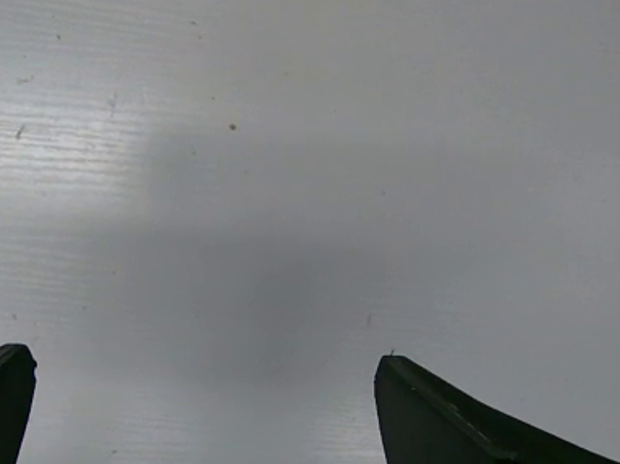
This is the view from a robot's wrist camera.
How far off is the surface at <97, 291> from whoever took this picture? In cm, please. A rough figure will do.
Depth: 33 cm.
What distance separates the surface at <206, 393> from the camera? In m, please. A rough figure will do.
Somewhere near 0.35 m.
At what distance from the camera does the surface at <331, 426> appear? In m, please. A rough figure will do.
0.37 m, roughly.
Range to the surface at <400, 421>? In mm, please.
Estimated at 132 mm.
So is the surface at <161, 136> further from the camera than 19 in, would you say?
No.
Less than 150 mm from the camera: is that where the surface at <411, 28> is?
No.
